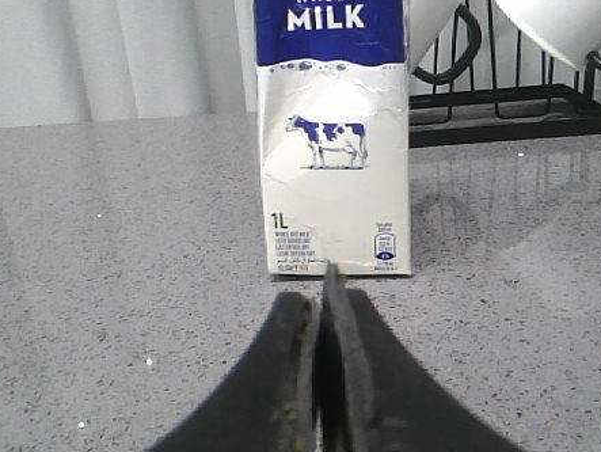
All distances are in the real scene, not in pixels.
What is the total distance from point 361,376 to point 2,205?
484 mm

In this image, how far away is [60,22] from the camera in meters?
0.70

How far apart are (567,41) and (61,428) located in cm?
42.8

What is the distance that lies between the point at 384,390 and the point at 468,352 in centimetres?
21.8

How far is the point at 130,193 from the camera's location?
0.51 metres

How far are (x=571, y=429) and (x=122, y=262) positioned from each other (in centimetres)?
25.9

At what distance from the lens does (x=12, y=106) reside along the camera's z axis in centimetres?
72.5

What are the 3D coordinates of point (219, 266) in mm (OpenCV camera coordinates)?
(-46, 23, 380)

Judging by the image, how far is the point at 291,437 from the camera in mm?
69

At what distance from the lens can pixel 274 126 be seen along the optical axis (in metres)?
0.32

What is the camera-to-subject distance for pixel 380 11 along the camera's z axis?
0.956 feet

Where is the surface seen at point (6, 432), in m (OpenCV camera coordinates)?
(-0.112, 0.078, 0.266)

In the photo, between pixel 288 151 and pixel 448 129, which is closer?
pixel 288 151

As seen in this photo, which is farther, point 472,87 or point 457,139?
point 472,87

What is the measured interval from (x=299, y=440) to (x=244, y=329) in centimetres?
25.1

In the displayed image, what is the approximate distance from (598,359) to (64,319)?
0.25m

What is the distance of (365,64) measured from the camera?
302 mm

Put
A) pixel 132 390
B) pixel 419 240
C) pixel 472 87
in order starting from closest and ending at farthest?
pixel 132 390, pixel 419 240, pixel 472 87

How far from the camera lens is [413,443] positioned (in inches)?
2.66

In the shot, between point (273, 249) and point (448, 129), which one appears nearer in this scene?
point (273, 249)

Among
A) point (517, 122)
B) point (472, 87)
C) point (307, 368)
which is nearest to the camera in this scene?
point (307, 368)

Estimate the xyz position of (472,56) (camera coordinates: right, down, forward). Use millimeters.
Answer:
(139, -136, 529)

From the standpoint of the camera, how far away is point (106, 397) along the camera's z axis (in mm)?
280
